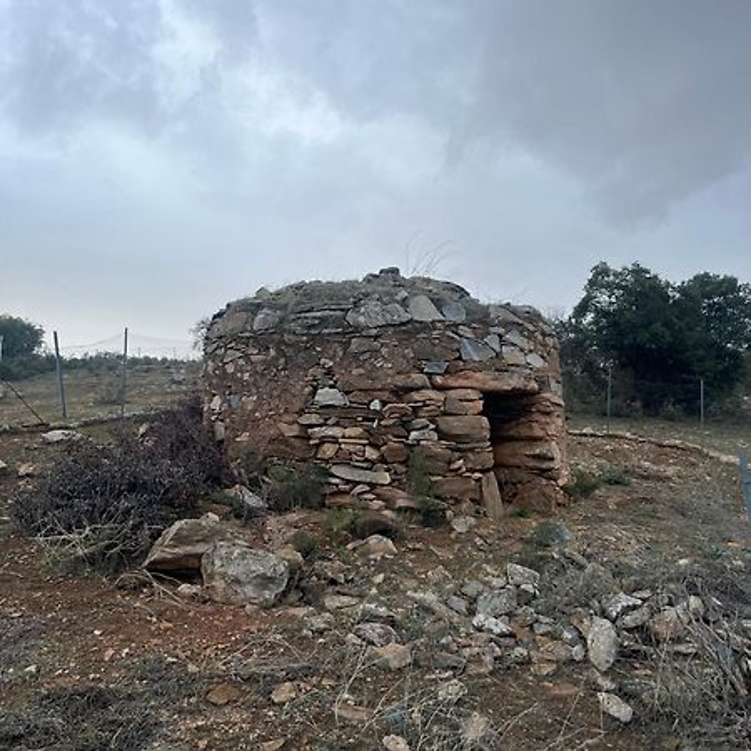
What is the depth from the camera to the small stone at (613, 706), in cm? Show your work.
Edges: (597, 696), (633, 717)
Real size across the line of sight ~ 16.9 cm
Size in the image = sqrt((633 - 597)**2 + (717 - 696)**2) = 42 px
Focal length ~ 670 px
Distance = focal length * real size / size in the image = 670 * 16.9 / 42 = 269.6 cm
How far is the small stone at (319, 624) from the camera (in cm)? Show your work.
Edges: (305, 622), (333, 622)
Real size across the line of sight ~ 14.2 cm
Size in the image = 333 - 305 = 28 px
Distance = focal length * real size / size in the image = 670 * 14.2 / 28 = 339.8 cm
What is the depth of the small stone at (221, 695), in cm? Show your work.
Edges: (207, 701), (238, 687)
Real size across the line of sight ~ 13.6 cm
Size in the image = sqrt((238 - 207)**2 + (701 - 687)**2) = 34 px
Distance = focal length * real size / size in the image = 670 * 13.6 / 34 = 268.0 cm
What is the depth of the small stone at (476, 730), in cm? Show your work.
Edges: (475, 712), (475, 747)
Real size across the line of sight ~ 13.4 cm
Size in the image = 747 - 712 = 35 px
Distance = focal length * real size / size in the image = 670 * 13.4 / 35 = 256.5 cm
